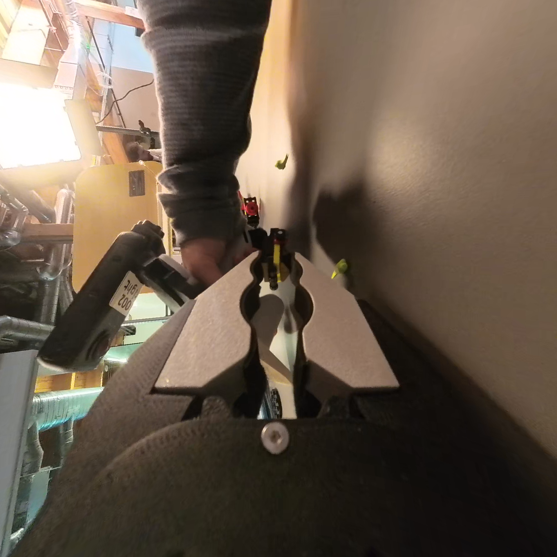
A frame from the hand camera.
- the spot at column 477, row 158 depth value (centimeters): 6.3
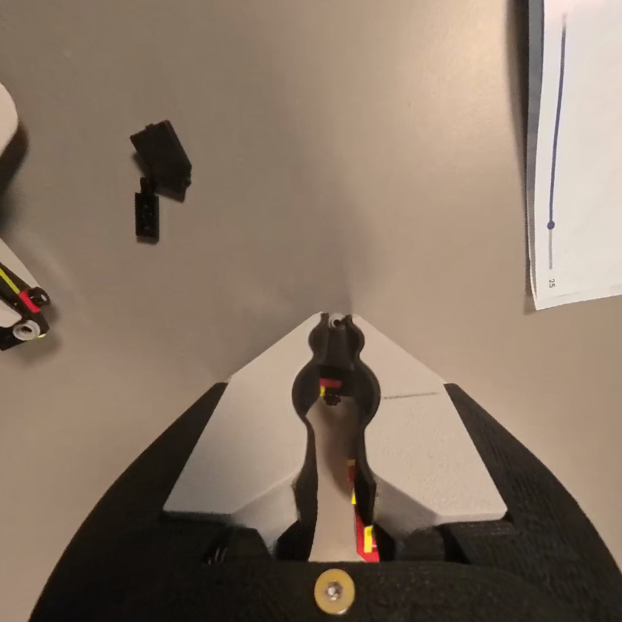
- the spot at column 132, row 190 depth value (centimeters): 15.3
